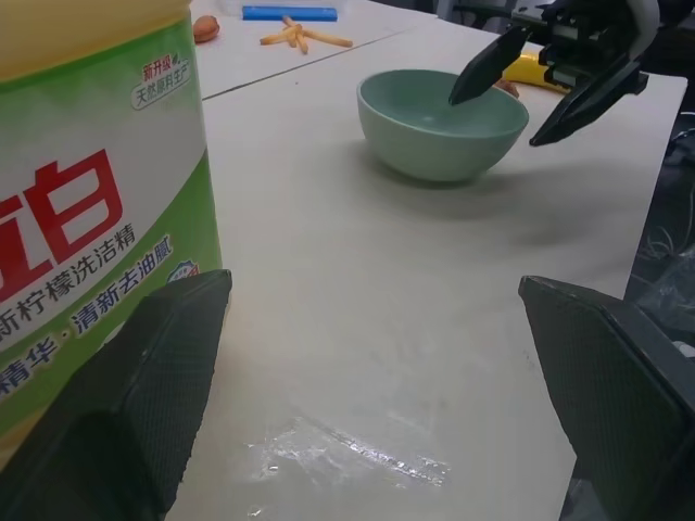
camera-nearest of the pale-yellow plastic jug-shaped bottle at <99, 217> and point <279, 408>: the pale-yellow plastic jug-shaped bottle at <99, 217>
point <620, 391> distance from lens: 6.6 cm
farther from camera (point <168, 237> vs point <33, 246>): point <168, 237>
